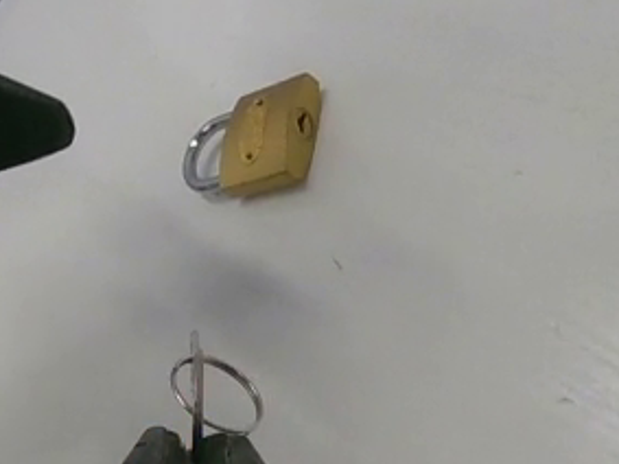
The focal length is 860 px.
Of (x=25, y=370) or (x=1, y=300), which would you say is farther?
(x=1, y=300)

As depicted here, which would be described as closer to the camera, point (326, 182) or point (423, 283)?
point (423, 283)

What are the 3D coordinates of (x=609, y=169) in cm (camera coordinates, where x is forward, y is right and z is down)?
(27.4, 9.0, -1.8)

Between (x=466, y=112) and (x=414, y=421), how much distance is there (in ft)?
0.373

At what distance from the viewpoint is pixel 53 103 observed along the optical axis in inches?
10.78

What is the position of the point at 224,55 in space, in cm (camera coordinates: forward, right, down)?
(44.2, -4.4, -8.7)

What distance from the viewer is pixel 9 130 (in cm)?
27.7

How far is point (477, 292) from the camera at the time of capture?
28.4 centimetres

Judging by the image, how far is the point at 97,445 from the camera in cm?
37.6

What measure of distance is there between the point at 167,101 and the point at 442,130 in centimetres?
18.6

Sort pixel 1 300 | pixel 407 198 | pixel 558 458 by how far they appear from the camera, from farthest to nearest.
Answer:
pixel 1 300, pixel 407 198, pixel 558 458

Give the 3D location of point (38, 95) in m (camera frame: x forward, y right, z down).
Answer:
(0.274, -0.087, -0.044)

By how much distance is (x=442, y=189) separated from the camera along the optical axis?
31.2 cm

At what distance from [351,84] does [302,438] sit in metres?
0.150

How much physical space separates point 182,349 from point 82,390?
0.228 feet

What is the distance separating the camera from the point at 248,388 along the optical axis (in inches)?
12.98

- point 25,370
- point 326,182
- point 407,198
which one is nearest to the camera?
point 407,198

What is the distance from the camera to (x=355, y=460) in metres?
0.285

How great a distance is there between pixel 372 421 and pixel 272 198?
4.71 inches

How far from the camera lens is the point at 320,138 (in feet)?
1.206

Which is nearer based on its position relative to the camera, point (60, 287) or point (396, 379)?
point (396, 379)

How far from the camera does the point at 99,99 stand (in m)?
0.513

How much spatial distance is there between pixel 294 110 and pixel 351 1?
63mm
